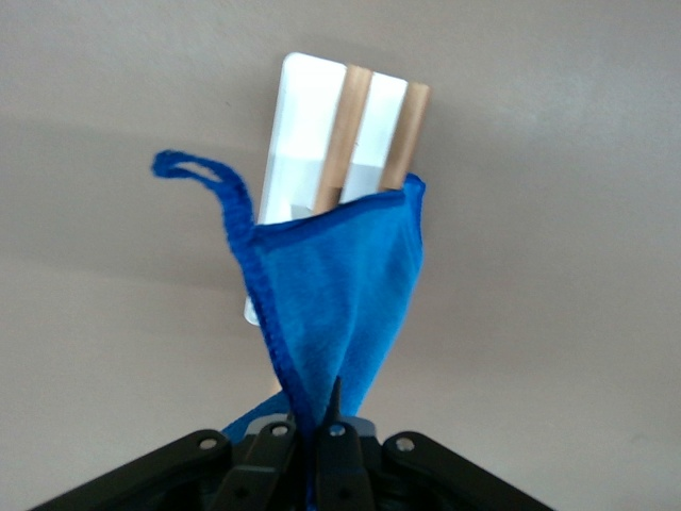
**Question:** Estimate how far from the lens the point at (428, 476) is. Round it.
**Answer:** 10 cm

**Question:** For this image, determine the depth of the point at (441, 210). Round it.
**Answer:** 39 cm

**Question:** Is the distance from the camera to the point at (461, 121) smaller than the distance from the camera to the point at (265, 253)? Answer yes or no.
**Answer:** No

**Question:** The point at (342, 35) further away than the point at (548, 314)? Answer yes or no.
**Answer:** No

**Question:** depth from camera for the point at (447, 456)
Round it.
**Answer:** 11 cm

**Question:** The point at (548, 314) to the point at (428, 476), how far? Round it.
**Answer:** 42 cm

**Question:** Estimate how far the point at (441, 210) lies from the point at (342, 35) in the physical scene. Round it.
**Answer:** 17 cm

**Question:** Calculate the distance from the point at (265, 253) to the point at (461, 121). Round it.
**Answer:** 27 cm

